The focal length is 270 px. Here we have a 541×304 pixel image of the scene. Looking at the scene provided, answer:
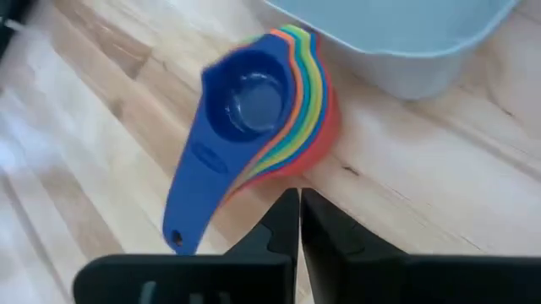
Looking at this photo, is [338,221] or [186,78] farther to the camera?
[186,78]

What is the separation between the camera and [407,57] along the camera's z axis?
0.12m

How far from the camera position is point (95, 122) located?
1.018 feet

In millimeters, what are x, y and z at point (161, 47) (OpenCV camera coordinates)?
(-115, -108, 279)

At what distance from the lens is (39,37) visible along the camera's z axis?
0.39 metres

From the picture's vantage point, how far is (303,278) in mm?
189

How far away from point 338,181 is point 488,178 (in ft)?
0.27

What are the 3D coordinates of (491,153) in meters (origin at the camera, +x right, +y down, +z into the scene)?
(0.121, -0.001, 0.153)

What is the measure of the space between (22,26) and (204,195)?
1.574 feet

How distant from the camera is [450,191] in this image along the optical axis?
159 millimetres

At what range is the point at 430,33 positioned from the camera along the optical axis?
17.2cm

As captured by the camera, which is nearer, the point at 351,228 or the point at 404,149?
the point at 351,228

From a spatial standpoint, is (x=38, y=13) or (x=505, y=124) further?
(x=38, y=13)

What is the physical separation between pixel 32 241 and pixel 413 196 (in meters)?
0.42

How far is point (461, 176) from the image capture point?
15.7 cm

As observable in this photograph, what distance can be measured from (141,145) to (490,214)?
0.924 ft

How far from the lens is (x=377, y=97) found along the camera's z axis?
18.3cm

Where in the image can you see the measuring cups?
(263, 110)
